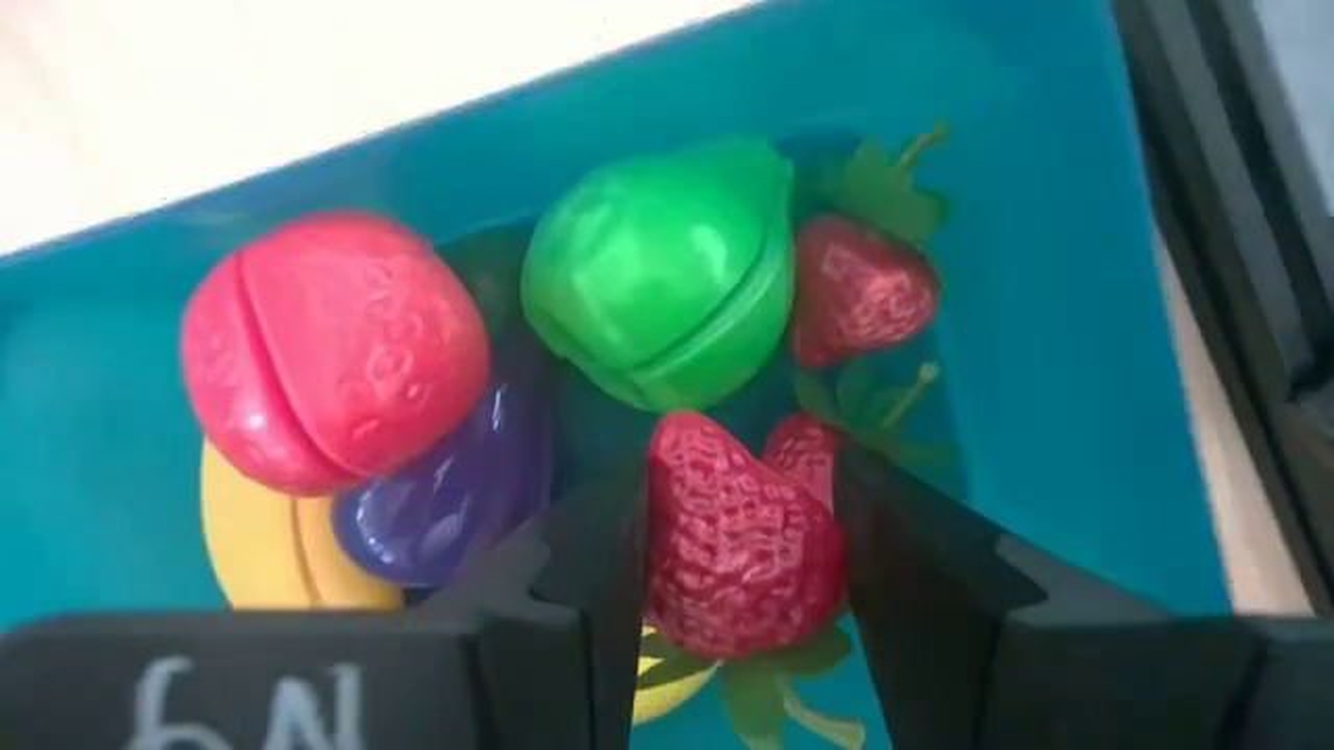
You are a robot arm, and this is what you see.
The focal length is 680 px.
Prompt: Someone directly in front of the camera, looking back at it, wants to face the banana @ x=284, y=569. Should they turn right or left?
Options: right | left
Response: right

Prompt: With x growing to the right, is centre_x minus the banana @ x=284, y=569's x less than zero?
Options: no | yes
Response: no

Prompt: Sorting items by how far they are from the camera, farthest first, does the banana @ x=284, y=569 come after the strawberry @ x=747, y=555?
Options: no | yes
Response: no

Prompt: To tow the red round fruit @ x=336, y=357 toward the nearer side edge of the picture, do you pull it right?
Options: no | yes
Response: no

Prompt: If you stood in front of the camera looking at it, would the red round fruit @ x=336, y=357 be on your left?
Options: no | yes
Response: no

